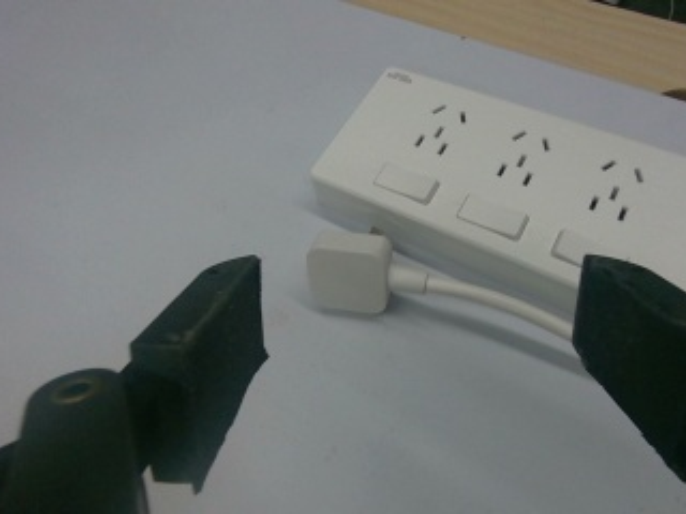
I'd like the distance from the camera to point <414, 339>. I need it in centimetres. 21.1 cm
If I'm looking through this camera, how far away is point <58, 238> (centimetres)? 27.6 cm
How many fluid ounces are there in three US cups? Three US cups contain 24 US fluid ounces.
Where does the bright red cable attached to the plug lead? The cable is white, not red.
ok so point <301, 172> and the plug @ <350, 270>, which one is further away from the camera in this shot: point <301, 172>
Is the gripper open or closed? The gripper is open.
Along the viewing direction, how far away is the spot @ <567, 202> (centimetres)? 20.3 cm
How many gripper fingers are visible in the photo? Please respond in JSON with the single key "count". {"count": 2}
